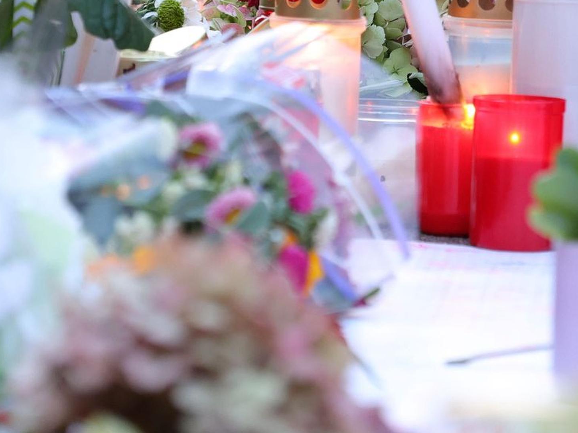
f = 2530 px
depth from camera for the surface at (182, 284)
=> Looks like 3.7 ft.
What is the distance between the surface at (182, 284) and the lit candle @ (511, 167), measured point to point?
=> I get 1.9 ft.
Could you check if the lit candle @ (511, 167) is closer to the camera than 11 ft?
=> yes
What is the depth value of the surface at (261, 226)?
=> That's 4.6 ft.
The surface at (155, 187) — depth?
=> 4.5 ft or so.
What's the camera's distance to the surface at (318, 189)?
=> About 4.8 ft from the camera.
